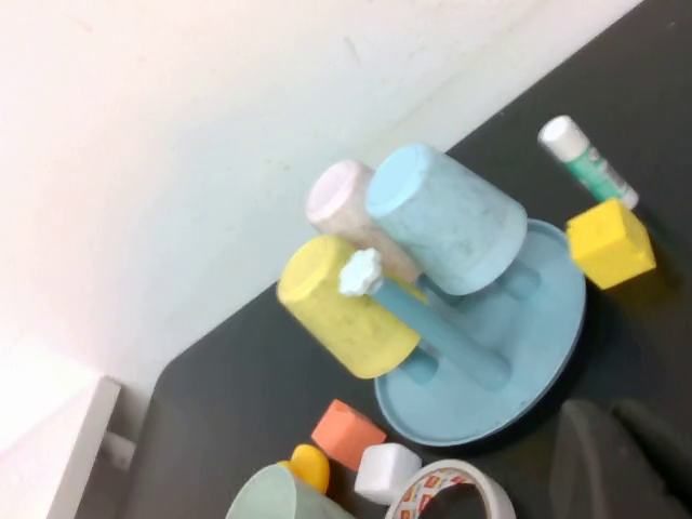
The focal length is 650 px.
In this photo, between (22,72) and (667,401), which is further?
(22,72)

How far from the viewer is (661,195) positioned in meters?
0.389

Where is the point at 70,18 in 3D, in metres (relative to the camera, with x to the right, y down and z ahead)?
(-0.214, -0.200, 0.529)

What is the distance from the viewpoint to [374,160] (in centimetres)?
61.5

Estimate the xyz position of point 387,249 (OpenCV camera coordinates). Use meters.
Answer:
(0.032, -0.011, 0.409)

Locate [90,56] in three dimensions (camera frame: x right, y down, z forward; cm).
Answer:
(-20.7, -17.7, 55.2)

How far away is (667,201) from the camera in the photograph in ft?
1.256

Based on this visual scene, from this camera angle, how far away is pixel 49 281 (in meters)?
0.751

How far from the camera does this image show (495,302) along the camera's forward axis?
0.432 meters

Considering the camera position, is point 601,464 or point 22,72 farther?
point 22,72

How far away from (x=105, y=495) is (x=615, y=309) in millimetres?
695

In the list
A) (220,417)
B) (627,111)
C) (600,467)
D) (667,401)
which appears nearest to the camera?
(600,467)

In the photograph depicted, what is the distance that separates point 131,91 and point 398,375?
0.341 metres

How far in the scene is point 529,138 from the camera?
0.513m

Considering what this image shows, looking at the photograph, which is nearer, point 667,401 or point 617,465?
point 617,465

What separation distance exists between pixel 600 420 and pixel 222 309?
691mm

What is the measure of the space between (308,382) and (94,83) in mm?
318

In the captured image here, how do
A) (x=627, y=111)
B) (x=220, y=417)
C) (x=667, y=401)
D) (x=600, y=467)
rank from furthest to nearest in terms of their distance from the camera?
1. (x=220, y=417)
2. (x=627, y=111)
3. (x=667, y=401)
4. (x=600, y=467)

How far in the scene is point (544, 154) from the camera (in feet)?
1.606

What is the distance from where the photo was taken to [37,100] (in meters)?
0.583

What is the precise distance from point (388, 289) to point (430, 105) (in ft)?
0.900

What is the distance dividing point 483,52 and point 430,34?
0.047 metres

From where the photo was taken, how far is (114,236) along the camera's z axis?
697 mm
